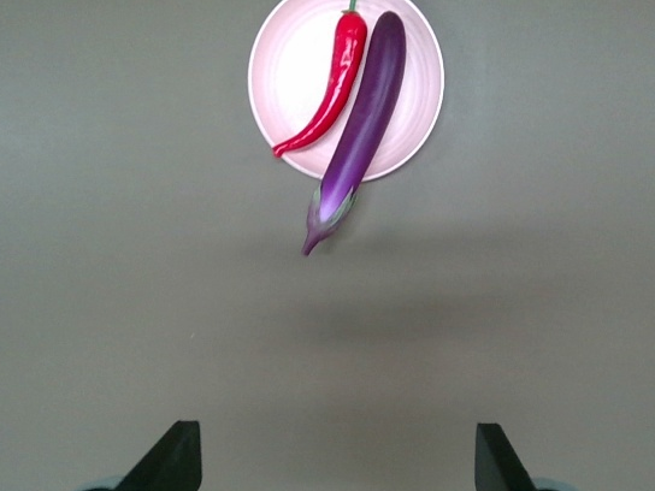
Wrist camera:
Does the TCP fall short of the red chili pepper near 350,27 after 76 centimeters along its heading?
No
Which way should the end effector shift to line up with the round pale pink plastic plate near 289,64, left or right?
That's left.
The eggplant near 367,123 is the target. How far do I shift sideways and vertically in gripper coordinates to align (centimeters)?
The gripper should go 0.8 centimeters right and 16.2 centimeters up.
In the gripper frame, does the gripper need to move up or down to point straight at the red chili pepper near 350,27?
Move the gripper up.
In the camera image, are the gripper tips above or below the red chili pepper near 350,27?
The gripper tips appear below the red chili pepper near 350,27 in the camera image.
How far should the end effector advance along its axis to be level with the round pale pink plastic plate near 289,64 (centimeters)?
It's 34.2 centimeters.
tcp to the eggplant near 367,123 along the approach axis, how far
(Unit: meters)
Approx. 0.292 meters.
